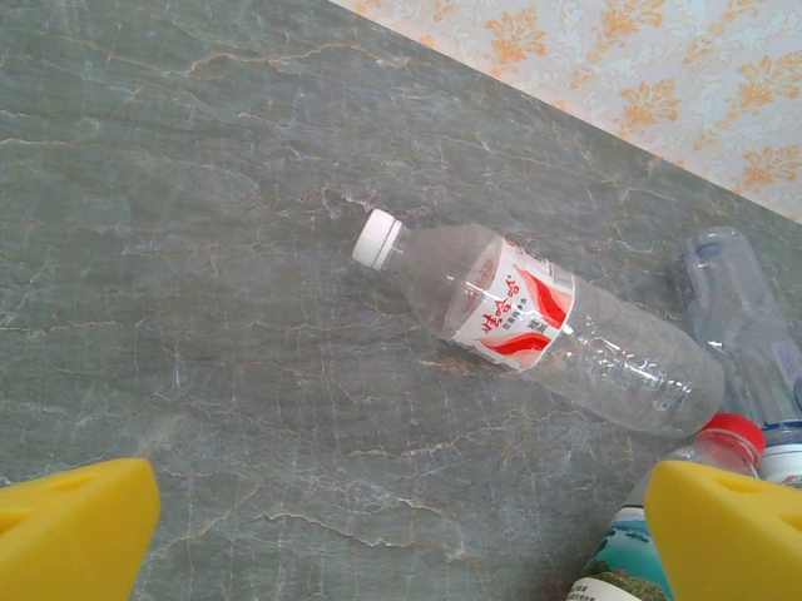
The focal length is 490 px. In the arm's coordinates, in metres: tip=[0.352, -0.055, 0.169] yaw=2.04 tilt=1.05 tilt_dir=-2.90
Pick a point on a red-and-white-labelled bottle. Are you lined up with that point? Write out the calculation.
Red-and-white-labelled bottle: at (539, 319)
Going straight down, the gripper lands at: (278, 552)
Error right in the picture ≈ 0.113 m
Error up in the picture ≈ 0.108 m
Picture right, in the arm's axes = (cos(yaw), sin(yaw)) = (cos(2.04), sin(2.04)) = (-0.452, 0.892)
Picture up, in the arm's axes = (-sin(yaw), cos(yaw)) = (-0.892, -0.452)
Move = error right × picture right + error up × picture up = 0.113 × (-0.452, 0.892) + 0.108 × (-0.892, -0.452) = (-0.147, 0.052) m
Target = tip + move = (0.352, -0.055) + (-0.147, 0.052) = (0.205, -0.003) m
Distance to move = √((-0.147)² + 0.052²) = 0.156 m
Lined up (within 0.02 m)? 0.156 ≥ 0.02, so no
